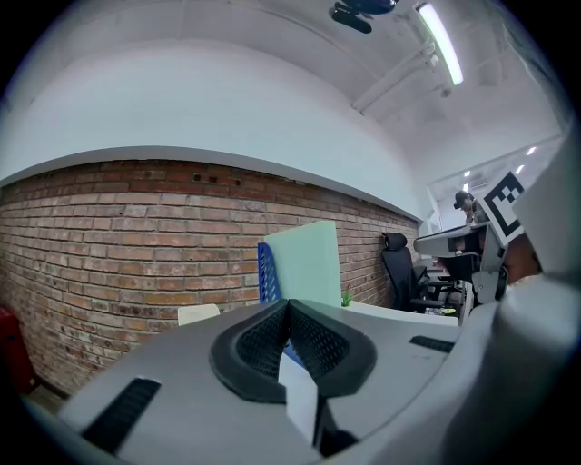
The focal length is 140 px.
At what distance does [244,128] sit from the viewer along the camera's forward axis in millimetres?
515

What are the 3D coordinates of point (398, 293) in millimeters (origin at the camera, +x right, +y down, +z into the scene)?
(866, 486, 867)

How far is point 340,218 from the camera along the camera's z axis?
0.918m

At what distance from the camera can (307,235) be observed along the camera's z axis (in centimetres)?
27.7

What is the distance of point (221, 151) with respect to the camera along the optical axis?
46.1 centimetres

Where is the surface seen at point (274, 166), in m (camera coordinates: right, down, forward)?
(-0.067, -0.309, 0.600)

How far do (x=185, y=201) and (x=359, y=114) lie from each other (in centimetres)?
199.6

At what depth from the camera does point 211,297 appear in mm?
482

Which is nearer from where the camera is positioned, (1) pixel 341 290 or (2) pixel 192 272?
(2) pixel 192 272

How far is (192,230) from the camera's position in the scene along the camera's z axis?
49.1 cm

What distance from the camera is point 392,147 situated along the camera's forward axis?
1666 millimetres

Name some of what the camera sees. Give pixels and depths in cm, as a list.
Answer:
- green folder [305, 263]: 27.0 cm

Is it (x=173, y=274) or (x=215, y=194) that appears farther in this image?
(x=215, y=194)

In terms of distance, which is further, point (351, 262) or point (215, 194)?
point (351, 262)

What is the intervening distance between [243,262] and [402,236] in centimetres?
143.0

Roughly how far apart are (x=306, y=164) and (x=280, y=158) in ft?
0.469

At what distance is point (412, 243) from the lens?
1743 millimetres

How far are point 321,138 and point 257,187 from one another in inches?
20.97
